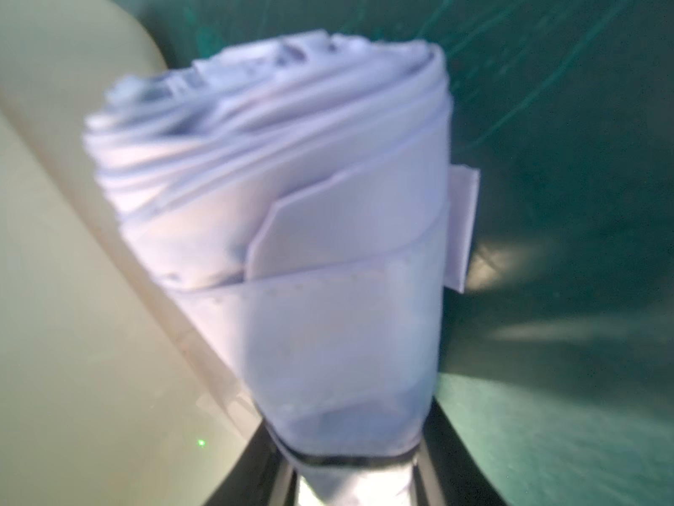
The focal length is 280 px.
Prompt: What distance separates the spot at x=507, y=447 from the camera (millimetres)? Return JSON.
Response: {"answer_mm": 93}

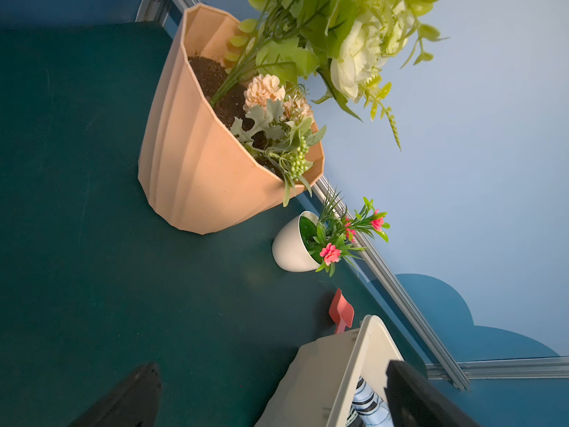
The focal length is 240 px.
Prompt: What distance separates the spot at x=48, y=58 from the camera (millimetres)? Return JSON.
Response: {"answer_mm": 274}

